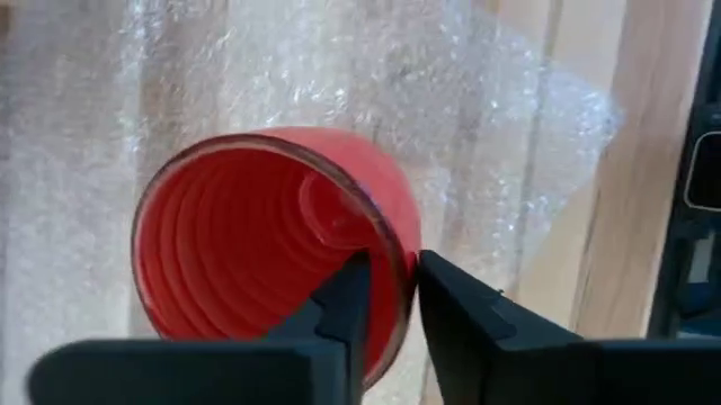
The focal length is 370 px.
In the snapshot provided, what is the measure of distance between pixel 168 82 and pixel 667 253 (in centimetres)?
31.0

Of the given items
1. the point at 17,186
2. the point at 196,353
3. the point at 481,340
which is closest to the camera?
the point at 196,353

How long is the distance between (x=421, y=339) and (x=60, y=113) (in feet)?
0.792

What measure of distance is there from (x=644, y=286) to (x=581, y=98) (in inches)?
4.85

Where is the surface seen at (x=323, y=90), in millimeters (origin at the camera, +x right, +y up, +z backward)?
(-22, 64, -202)

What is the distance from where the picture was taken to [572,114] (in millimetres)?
210

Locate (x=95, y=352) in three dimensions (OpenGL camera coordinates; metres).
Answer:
(-0.025, -0.014, -0.034)

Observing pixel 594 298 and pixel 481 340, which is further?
pixel 594 298

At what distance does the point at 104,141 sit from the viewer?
0.199 meters

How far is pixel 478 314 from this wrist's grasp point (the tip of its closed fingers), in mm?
44

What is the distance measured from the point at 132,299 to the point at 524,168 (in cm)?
24.1

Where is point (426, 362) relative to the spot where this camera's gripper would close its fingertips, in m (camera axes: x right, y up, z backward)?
(0.029, -0.077, -0.114)

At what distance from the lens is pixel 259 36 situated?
0.647 feet

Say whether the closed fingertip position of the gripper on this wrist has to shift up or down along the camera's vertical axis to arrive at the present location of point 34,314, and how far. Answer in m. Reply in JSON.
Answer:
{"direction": "down", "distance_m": 0.043}

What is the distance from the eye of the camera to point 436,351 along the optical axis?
8.6cm

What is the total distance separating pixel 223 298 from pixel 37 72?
7.13 inches

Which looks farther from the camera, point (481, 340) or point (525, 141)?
point (525, 141)

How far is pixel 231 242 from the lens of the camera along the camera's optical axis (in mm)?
125

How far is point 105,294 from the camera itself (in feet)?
0.684

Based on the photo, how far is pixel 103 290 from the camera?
0.208 metres

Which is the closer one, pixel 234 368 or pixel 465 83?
pixel 234 368

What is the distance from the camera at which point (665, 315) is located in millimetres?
227

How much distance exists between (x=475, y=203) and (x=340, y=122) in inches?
3.59

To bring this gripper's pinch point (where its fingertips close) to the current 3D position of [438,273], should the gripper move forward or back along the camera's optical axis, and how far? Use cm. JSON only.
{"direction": "back", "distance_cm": 2.3}

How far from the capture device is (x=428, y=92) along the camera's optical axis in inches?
8.07

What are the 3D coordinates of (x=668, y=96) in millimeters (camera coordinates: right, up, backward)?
(179, 65, -212)

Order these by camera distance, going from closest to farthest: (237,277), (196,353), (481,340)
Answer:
(196,353), (481,340), (237,277)
